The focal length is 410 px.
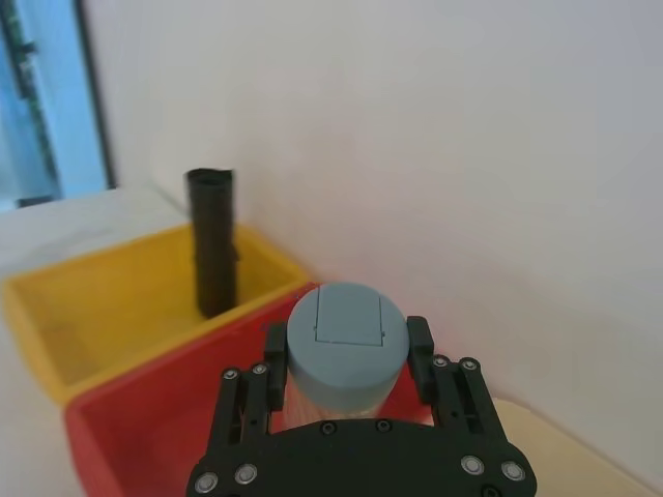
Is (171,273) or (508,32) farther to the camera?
(171,273)

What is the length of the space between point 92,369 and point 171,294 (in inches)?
4.71

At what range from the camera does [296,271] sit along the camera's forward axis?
1.420ft

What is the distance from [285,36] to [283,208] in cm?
17.6

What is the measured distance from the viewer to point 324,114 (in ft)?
1.231

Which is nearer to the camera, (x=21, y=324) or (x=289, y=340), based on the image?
(x=289, y=340)

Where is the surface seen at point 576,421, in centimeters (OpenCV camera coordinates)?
(17.3, 12.3, 28.6)

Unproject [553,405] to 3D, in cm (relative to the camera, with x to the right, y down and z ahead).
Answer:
(16.1, 11.5, 29.5)

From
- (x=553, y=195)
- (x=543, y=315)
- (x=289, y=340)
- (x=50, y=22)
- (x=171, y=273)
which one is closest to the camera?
(x=289, y=340)

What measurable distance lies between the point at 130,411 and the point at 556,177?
342 millimetres

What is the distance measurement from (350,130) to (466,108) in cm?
11.2

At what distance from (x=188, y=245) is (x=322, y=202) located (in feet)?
0.615

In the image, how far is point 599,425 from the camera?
0.276 m

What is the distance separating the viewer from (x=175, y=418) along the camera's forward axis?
34.1cm

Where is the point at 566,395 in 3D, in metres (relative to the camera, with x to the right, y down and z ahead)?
(0.166, 0.104, 0.287)

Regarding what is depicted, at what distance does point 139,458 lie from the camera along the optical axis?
312 mm

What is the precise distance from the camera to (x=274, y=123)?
0.432m

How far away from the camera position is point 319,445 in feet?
0.354

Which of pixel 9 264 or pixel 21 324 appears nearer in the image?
pixel 21 324

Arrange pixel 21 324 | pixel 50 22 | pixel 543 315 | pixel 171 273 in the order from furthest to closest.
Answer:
pixel 50 22, pixel 171 273, pixel 21 324, pixel 543 315

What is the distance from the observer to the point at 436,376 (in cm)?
14.8

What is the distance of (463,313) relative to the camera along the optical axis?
0.330 m

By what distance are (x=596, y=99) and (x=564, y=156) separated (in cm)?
3.4
